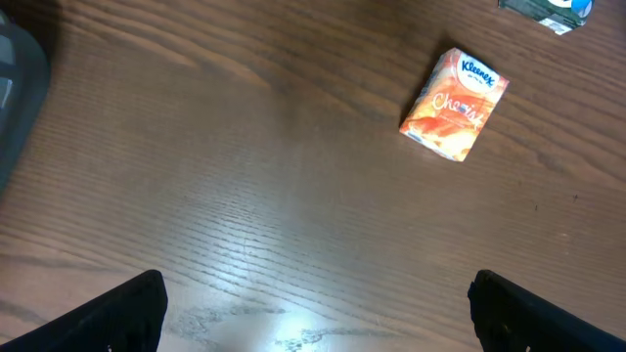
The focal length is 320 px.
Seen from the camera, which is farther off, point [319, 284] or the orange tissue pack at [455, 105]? Point [319, 284] lies farther out.
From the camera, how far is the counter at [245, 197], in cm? Looks like 26.6 cm.
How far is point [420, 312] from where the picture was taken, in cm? Its depth is about 28.9 cm.
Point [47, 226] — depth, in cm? Its depth is about 25.5 cm.
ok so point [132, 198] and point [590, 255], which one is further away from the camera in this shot That would be point [590, 255].
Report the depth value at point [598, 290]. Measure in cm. Close to 30.2 cm.
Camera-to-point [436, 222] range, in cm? I'd say 28.2 cm.
